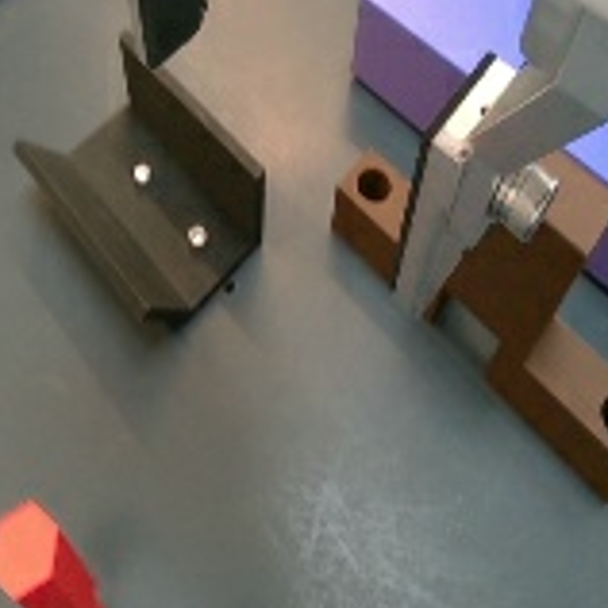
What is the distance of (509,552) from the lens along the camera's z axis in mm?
297

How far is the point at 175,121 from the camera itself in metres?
0.348

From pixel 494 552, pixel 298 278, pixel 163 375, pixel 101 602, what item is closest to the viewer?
pixel 101 602

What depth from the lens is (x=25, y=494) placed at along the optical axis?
287mm

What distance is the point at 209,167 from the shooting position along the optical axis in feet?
1.128

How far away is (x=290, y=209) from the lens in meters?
0.368

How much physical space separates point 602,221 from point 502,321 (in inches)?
2.46

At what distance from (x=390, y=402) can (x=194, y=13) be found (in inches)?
8.04

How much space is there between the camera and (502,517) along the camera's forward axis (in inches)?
11.95

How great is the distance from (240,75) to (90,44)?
111 millimetres

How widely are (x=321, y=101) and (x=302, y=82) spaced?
1.9 centimetres

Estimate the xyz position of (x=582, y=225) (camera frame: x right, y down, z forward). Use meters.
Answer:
(0.111, -0.024, 0.249)

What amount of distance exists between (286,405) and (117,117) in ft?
0.605

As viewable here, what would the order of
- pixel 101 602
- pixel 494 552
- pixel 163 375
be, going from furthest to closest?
1. pixel 163 375
2. pixel 494 552
3. pixel 101 602

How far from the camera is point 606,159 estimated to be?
32.7 cm

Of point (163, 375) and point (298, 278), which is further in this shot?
point (298, 278)

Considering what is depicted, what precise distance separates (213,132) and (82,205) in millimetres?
80

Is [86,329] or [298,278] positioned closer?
[86,329]

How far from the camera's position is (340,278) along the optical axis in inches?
13.82

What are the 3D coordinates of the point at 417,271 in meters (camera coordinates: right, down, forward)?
(0.023, -0.005, 0.127)

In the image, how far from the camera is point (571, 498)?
0.310 meters

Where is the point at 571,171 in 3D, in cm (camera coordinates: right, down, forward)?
(11.2, -4.2, 26.0)
